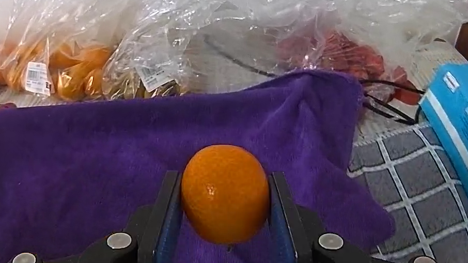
Operator: Tell me the distance from the camera to the smaller orange fruit @ (225, 197).
[A] 0.374 m
[B] 0.193 m
[C] 0.725 m
[D] 0.100 m
Robot: [D] 0.100 m
Operator: How wide do my fingers need to spread to hold the smaller orange fruit @ (225, 197)?
[A] 0.050 m
[B] 0.030 m
Robot: [B] 0.030 m
Operator: Straight-line distance, the purple towel @ (45, 181) to the smaller orange fruit @ (225, 197)?
[A] 0.149 m
[B] 0.514 m
[C] 0.225 m
[D] 0.340 m
Robot: [C] 0.225 m
